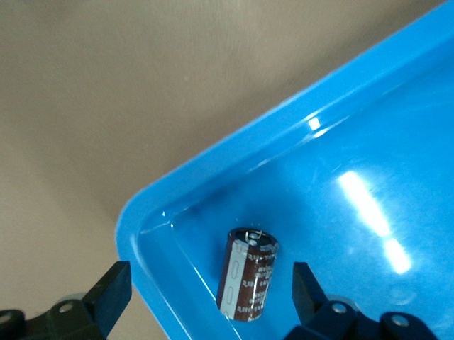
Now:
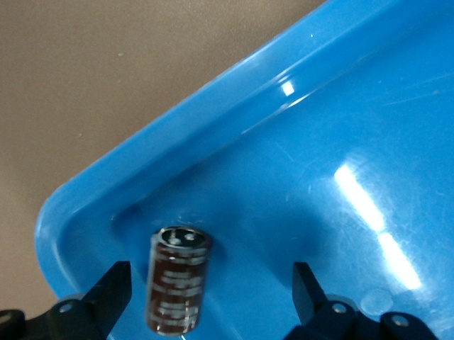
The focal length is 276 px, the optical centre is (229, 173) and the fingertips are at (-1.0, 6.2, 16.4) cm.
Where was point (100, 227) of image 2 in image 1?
[164, 226]
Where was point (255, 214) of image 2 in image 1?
[291, 217]
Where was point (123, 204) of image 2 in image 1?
[183, 206]
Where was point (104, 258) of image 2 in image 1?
[168, 251]
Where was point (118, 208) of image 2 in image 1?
[178, 210]
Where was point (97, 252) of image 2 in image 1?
[163, 246]
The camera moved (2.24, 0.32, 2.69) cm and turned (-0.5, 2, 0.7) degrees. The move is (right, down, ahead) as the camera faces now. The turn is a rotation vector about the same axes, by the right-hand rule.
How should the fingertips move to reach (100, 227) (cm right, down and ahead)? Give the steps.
Same point in image 1: (164, 226)
Lens distortion: small
Without the rotation = (164, 226) rotated by (0.5, -2, -0.7) degrees = (155, 225)
Parallax in x = 155 - 100 = 55 px
Pixels from centre = 155 - 229 = -74 px
Depth = (focal length · move right - pixels from centre · move ahead) / parallax = (276 · 2.24 - (-74) · 2.69) / 55 = (618.24 - (-199.06)) / 55 = 817.3 / 55 = 14.9 cm
Right of the camera = (x - centre x) · depth / focal length = (100 - 229) · 14.9 / 276 = -7.0 cm
Down from the camera = (y - centre y) · depth / focal length = (227 - 173) · 14.9 / 276 = 2.9 cm
Offset = (right, down, depth) - fingertips = (-7.0, 2.9, 14.9) - (-1.0, 6.2, 16.4) = (-6.0, -3.3, -1.5) cm
Between the fingers? no
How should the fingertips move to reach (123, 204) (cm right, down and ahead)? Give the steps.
Same point in image 1: (183, 206)
Lens distortion: small
Without the rotation = (183, 206) rotated by (0.5, -2, -0.7) degrees = (173, 204)
Parallax in x = 173 - 123 = 50 px
Pixels from centre = 173 - 229 = -56 px
Depth = (focal length · move right - pixels from centre · move ahead) / parallax = (276 · 2.24 - (-56) · 2.69) / 50 = (618.24 - (-150.64)) / 50 = 768.88 / 50 = 15.4 cm
Right of the camera = (x - centre x) · depth / focal length = (123 - 229) · 15.4 / 276 = -5.9 cm
Down from the camera = (y - centre y) · depth / focal length = (204 - 173) · 15.4 / 276 = 1.7 cm
Offset = (right, down, depth) - fingertips = (-5.9, 1.7, 15.4) - (-1.0, 6.2, 16.4) = (-4.9, -4.5, -1.0) cm
Between the fingers? no
